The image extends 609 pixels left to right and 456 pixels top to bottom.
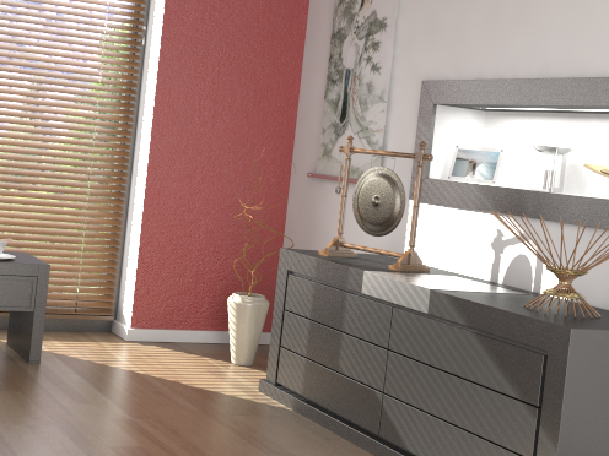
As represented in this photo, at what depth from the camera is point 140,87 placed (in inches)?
214

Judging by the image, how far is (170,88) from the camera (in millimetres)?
5302

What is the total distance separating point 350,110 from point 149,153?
1002 mm

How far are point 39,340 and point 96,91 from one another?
1.41 meters

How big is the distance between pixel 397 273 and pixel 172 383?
3.72 feet

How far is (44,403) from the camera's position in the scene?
393 cm

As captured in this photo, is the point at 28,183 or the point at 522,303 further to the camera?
the point at 28,183

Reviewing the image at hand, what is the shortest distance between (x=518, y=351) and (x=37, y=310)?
7.11 feet

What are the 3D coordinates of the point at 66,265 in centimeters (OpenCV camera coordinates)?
(-119, 19, 539)

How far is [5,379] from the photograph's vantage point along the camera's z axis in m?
4.22

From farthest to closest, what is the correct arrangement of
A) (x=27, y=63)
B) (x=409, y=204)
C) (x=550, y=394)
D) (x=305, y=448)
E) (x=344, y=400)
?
(x=27, y=63), (x=409, y=204), (x=344, y=400), (x=305, y=448), (x=550, y=394)

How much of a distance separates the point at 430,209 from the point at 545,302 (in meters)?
1.27

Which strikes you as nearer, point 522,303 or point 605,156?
point 522,303

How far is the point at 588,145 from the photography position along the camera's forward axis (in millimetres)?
4205

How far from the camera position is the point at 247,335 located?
5043mm

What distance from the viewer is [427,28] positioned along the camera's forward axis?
4703 mm

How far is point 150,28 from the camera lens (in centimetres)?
538

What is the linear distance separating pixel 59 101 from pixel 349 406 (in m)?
2.25

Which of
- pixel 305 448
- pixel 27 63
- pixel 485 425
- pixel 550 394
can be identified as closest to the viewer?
pixel 550 394

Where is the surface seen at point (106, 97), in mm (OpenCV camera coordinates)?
(-983, -648, 5320)

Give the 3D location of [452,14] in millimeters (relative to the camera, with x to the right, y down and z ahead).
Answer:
(611, -890, 4558)

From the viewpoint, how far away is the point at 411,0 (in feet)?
15.8

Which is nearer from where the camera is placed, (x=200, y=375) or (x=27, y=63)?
(x=200, y=375)
